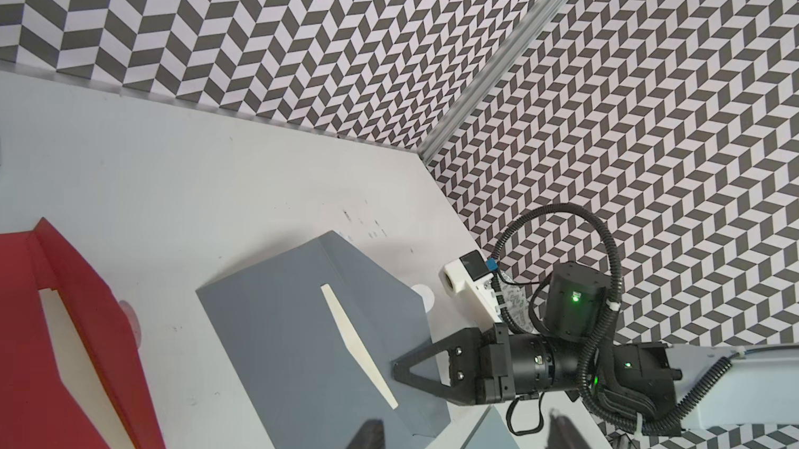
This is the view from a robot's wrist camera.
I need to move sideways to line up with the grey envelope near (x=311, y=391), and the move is 12.3 cm left.
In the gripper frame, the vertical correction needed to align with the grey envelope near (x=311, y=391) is 18.1 cm down.
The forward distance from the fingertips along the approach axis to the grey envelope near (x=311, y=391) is 15.8 cm.
